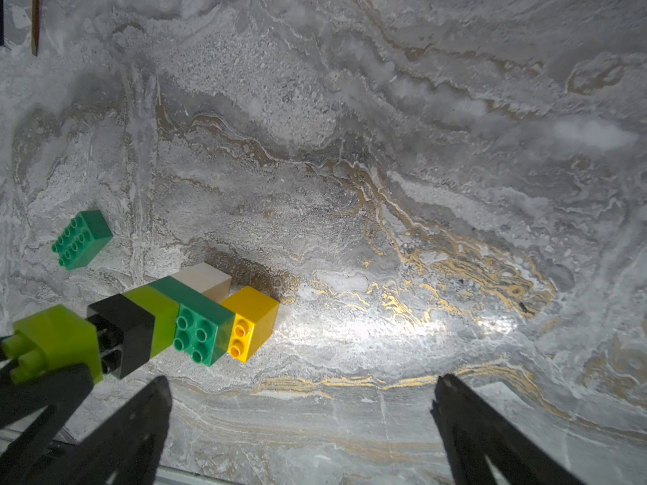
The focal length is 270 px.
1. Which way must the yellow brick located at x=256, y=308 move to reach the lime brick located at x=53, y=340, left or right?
left
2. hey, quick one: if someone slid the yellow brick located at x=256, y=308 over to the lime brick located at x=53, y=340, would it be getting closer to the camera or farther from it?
closer
